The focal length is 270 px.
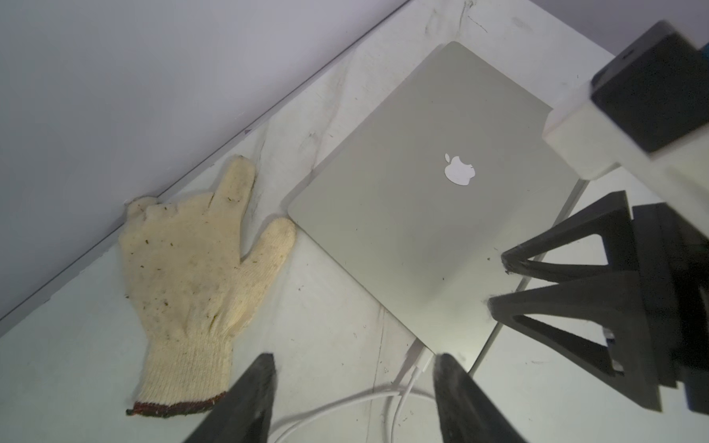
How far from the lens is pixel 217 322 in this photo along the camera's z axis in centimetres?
23.3

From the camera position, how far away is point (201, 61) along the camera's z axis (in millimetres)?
227

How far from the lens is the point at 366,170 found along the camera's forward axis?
0.935 feet

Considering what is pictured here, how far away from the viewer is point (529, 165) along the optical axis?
30.0 centimetres

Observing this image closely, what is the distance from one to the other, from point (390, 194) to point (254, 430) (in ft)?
0.74

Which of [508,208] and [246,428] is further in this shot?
[508,208]

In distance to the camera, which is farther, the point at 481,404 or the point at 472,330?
the point at 472,330

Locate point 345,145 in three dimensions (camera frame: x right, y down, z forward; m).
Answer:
(-0.009, -0.083, 0.308)

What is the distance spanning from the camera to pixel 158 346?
226 millimetres

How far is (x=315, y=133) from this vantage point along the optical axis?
311 mm

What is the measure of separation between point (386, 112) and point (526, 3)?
1.080 feet

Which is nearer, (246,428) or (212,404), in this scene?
(246,428)

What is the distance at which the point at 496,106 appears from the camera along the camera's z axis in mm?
325

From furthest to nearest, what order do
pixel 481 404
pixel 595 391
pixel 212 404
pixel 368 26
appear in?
1. pixel 368 26
2. pixel 595 391
3. pixel 212 404
4. pixel 481 404

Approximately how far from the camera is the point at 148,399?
0.21 metres

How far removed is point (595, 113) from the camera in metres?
0.11

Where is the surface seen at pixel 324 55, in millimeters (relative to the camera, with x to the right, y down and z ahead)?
(-37, -191, 327)

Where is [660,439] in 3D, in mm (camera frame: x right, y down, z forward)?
(265, 176, 226)

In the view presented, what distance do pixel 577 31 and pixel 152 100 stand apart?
0.62 metres

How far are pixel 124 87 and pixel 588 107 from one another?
28.5cm

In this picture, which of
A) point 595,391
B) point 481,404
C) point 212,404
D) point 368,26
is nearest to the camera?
point 481,404

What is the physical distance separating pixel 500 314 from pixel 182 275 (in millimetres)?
263

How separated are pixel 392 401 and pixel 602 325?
165 mm
